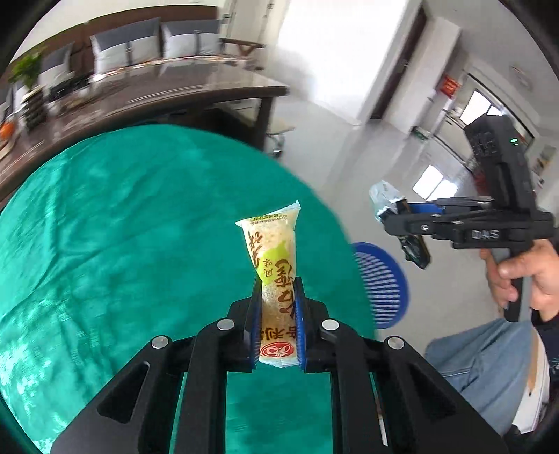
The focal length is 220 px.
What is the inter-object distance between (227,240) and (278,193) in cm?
10.9

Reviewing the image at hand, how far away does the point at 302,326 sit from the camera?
0.257 ft

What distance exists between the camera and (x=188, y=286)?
18.8cm

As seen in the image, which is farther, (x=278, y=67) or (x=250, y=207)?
(x=278, y=67)

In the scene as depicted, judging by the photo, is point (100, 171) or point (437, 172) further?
point (437, 172)

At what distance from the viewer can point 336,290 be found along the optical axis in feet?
0.736

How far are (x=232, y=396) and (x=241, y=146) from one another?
1.203 ft

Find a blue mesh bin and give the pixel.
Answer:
(381, 283)

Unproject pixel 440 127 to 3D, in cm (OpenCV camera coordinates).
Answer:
(354.4, -235.5, 328.9)

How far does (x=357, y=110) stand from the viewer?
1906 mm

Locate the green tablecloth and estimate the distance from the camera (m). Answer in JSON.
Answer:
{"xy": [122, 227], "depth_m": 0.204}

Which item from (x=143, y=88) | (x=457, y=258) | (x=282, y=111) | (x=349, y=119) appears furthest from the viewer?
(x=349, y=119)

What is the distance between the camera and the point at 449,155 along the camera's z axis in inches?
130.09

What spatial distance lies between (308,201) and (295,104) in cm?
210.6

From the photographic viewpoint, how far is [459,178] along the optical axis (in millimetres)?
2458

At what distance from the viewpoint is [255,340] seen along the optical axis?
7.5cm

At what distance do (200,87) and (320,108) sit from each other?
6.672 ft

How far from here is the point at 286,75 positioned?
2.156 m

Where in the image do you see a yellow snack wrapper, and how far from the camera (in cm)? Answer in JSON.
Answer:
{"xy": [274, 265], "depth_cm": 10.8}

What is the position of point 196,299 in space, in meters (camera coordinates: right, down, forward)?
(-0.077, 0.061, 0.182)
